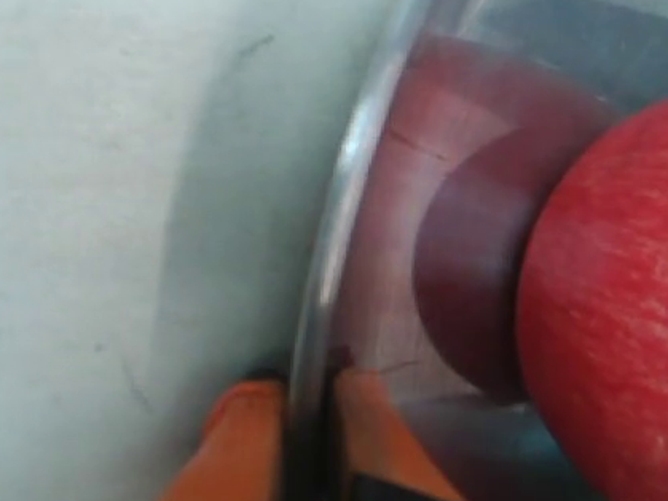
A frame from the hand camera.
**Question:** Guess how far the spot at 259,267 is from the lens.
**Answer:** ~11.5 cm

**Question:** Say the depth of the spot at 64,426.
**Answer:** ~10.5 cm

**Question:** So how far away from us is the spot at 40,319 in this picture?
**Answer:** ~10.0 cm

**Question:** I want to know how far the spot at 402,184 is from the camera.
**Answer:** ~11.5 cm

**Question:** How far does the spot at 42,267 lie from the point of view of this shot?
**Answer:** ~9.8 cm

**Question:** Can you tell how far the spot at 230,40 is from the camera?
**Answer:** ~10.5 cm

